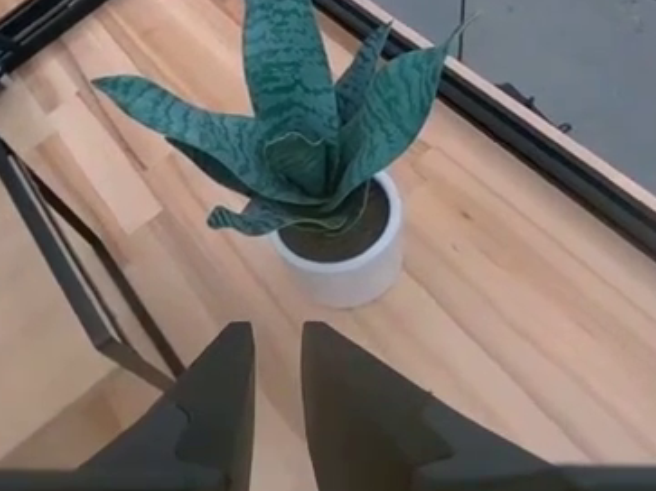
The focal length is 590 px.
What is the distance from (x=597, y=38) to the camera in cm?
162.9

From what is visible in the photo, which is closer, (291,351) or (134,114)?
(134,114)

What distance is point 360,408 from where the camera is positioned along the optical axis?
7.5 centimetres

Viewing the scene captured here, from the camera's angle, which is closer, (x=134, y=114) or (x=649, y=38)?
(x=134, y=114)

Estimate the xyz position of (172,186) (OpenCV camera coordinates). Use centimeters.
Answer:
(-15.0, -5.7, 55.0)

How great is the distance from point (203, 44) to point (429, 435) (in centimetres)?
62.6

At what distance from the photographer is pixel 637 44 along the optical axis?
5.273 ft

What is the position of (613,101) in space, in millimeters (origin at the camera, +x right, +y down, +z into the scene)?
(678, -348, 1542)

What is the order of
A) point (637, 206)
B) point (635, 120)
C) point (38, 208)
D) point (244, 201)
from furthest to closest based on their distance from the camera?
1. point (635, 120)
2. point (244, 201)
3. point (637, 206)
4. point (38, 208)

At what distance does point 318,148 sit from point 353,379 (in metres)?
0.270

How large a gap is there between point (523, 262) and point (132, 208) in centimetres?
34.4

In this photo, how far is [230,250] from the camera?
51.0 centimetres

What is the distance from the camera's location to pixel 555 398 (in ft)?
1.397

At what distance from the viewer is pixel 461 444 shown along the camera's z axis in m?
0.066

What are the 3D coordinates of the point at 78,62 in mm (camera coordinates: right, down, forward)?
(-292, -216, 649)

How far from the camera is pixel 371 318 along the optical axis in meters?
0.467

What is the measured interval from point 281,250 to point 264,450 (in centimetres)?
15.1

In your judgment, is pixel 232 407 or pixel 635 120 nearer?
pixel 232 407

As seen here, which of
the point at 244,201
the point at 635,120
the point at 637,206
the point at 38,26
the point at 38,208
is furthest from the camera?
the point at 635,120

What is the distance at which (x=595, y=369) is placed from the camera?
1.412 ft

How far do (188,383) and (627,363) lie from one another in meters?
0.417

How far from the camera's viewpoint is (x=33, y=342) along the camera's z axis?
1.094ft

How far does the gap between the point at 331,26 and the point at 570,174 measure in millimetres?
274
